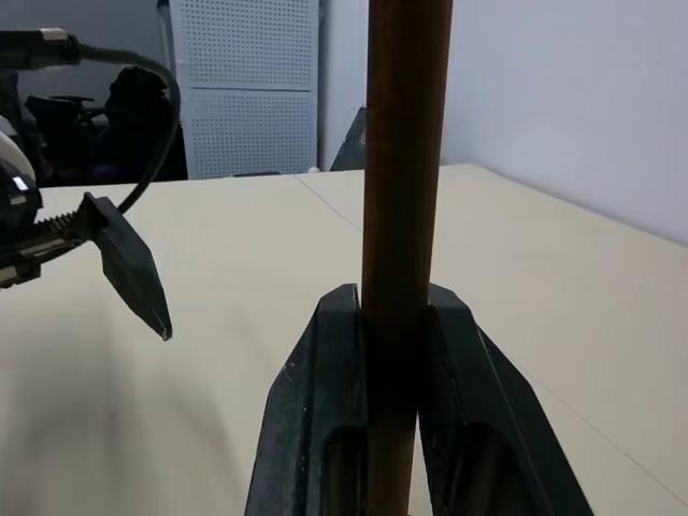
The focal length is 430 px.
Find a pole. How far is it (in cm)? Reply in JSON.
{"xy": [410, 29], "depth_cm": 6.2}
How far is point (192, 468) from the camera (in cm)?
21.1
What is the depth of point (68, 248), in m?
0.188
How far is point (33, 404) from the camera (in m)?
0.241
